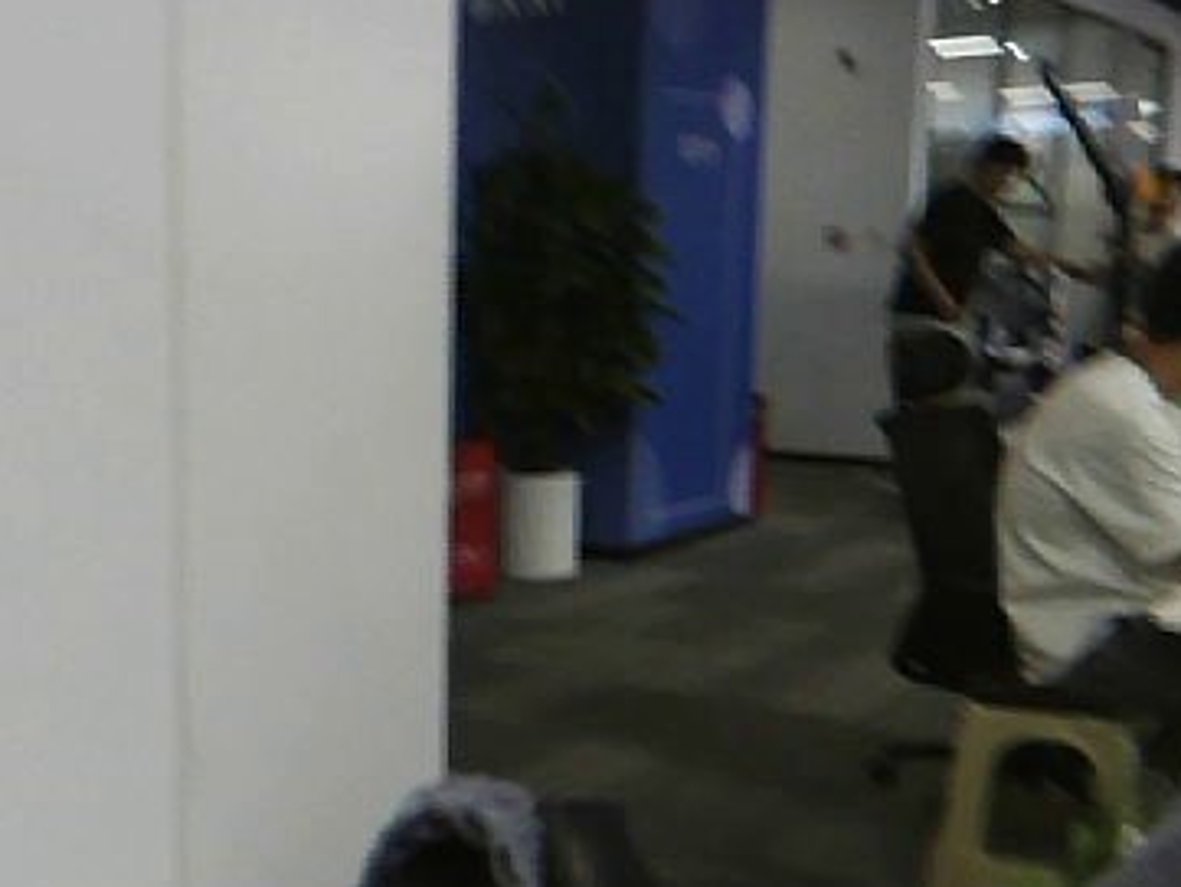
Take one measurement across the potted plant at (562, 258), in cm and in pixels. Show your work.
Actual size ≈ 165.6 cm
Opposite edges: (553, 99), (578, 530)
Apparent size = √((578 − 553)² + (530 − 99)²) = 432 px
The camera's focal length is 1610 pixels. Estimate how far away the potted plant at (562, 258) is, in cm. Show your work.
Distance = focal length × actual size ÷ apparent size = 1610 × 165.6 ÷ 432 = 617.2 cm
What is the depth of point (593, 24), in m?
6.05
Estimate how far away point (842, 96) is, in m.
7.32
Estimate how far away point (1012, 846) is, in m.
3.03
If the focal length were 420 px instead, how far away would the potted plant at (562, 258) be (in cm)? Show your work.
Distance = focal length × actual size ÷ apparent size = 420 × 165.6 ÷ 432 = 161.0 cm
